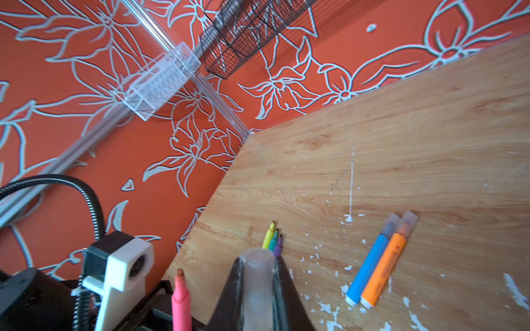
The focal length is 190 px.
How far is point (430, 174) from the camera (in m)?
0.29
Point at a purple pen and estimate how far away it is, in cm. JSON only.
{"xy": [280, 239], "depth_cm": 38.6}
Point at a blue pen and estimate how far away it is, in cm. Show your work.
Location: (365, 272)
Edges: (349, 304), (395, 214)
Apparent size = √((395 - 349)² + (304 - 214)²) = 101 px
True size ≈ 13.5 cm
Depth = focal length · true size / apparent size = 190 · 13.5 / 101 = 25.4 cm
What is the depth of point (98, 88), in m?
0.60
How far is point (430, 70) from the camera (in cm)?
41.6
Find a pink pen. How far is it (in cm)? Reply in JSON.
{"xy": [181, 302], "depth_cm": 15.8}
